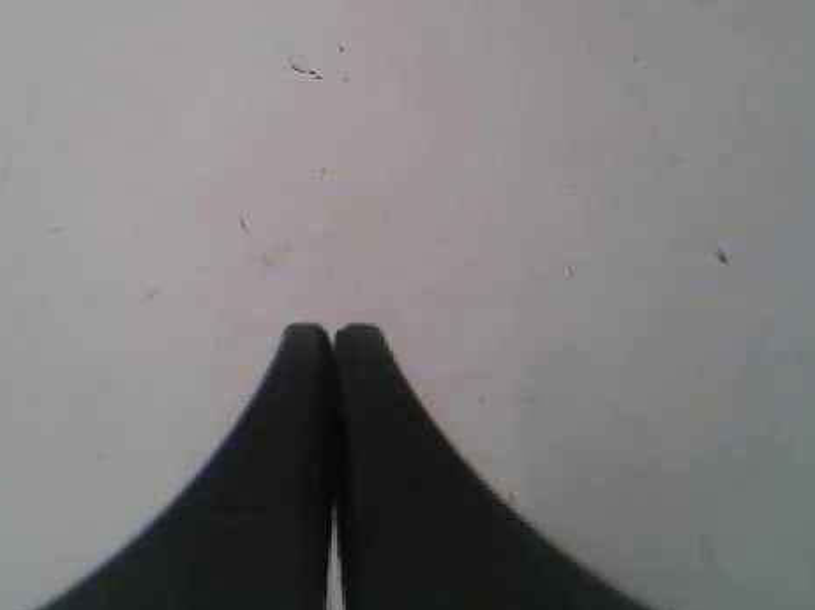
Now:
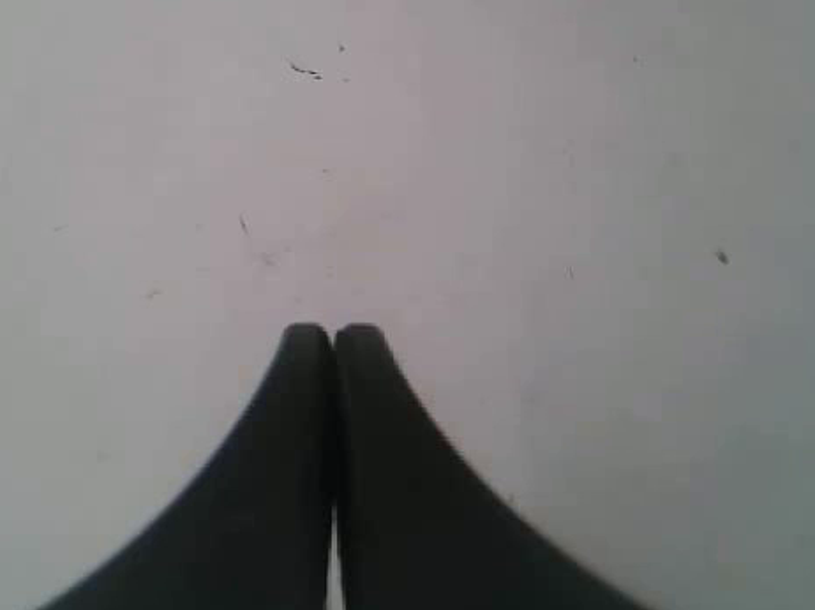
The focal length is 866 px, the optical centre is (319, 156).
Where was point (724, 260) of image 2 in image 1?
[723, 259]
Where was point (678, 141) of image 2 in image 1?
[678, 142]
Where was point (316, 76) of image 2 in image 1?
[316, 76]
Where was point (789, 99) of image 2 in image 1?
[790, 99]
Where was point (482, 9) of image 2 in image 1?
[482, 9]
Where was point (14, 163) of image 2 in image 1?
[14, 163]
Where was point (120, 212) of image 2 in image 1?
[119, 212]
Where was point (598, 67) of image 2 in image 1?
[599, 68]
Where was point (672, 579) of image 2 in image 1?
[671, 581]
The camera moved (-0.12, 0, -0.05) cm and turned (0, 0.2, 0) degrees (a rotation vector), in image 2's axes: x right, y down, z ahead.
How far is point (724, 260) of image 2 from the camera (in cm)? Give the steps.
Same point in image 1: (723, 259)
Lens distortion: small
With the camera's turn undone = (723, 259) rotated by (0, -0.2, 0) degrees = (719, 259)
Parallax in x = 719 - 724 = -5 px, too small to triangulate
Depth by eye ≈ 23.8 cm
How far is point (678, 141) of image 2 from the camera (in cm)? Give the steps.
Same point in image 1: (678, 142)
Lens distortion: small
With the camera's turn undone = (678, 142) rotated by (0, -0.2, 0) degrees = (674, 142)
Parallax in x = 674 - 678 = -4 px, too small to triangulate
Depth by eye ≈ 26.7 cm
